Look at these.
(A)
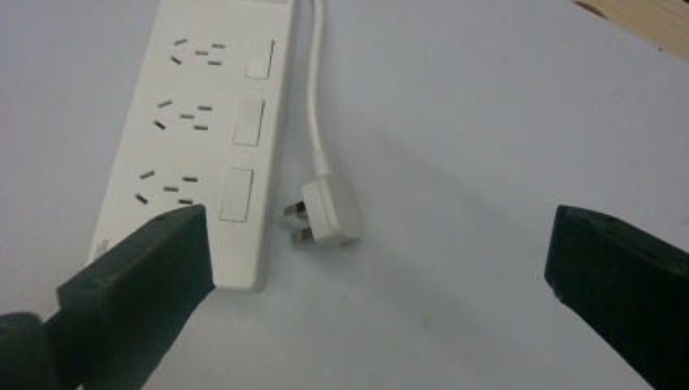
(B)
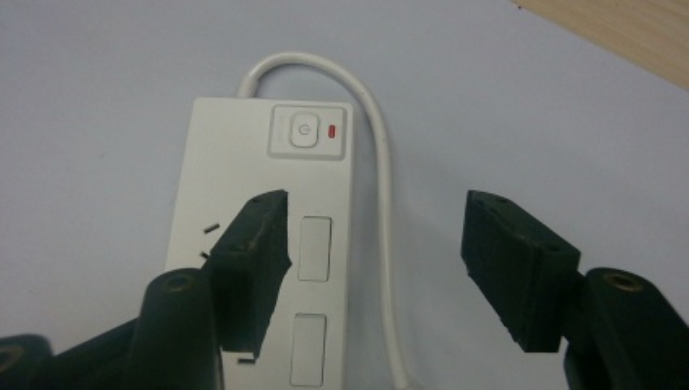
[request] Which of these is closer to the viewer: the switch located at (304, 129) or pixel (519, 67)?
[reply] The switch located at (304, 129)
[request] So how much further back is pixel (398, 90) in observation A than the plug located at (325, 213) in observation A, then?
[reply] About 2.5 inches
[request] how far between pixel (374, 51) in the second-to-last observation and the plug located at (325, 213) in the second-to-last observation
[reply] About 5.4 inches
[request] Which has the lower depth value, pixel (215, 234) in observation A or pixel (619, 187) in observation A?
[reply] Pixel (215, 234) in observation A
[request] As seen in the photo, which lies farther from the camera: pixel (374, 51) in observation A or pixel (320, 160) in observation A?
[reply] Pixel (374, 51) in observation A
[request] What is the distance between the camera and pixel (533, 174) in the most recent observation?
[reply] About 7.8 inches
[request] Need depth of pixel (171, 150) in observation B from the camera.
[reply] About 8.0 inches
